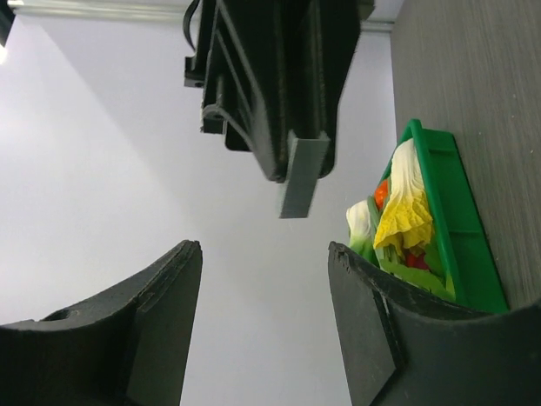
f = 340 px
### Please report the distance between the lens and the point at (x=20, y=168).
Somewhere near 71.3 cm.

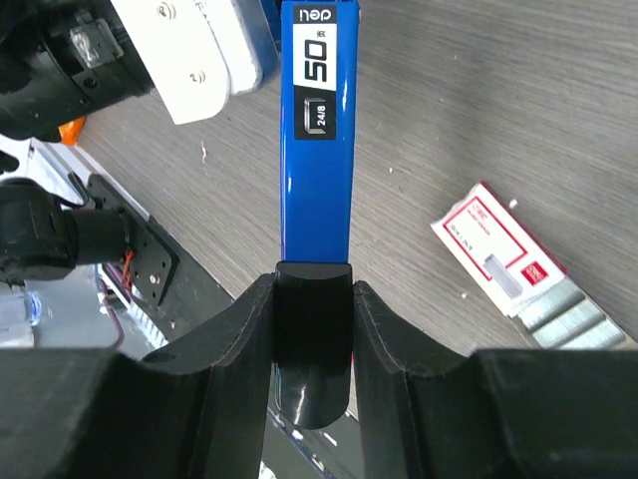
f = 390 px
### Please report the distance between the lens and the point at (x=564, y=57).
Somewhere near 20.4 cm.

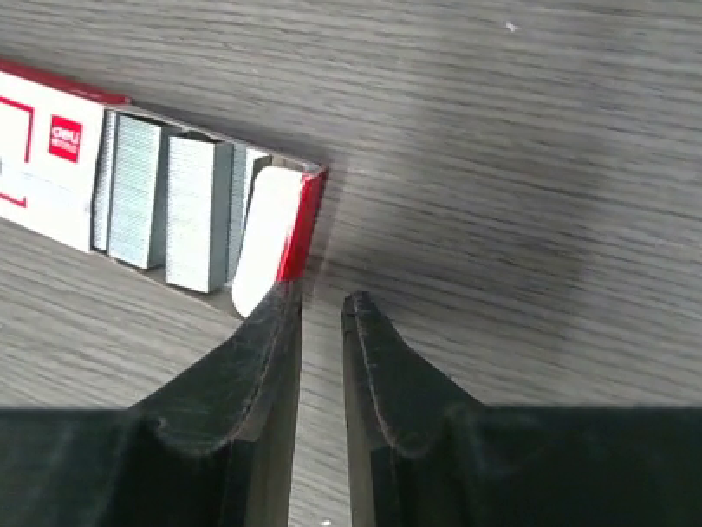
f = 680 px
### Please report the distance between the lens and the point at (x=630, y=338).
Somewhere near 13.5 cm.

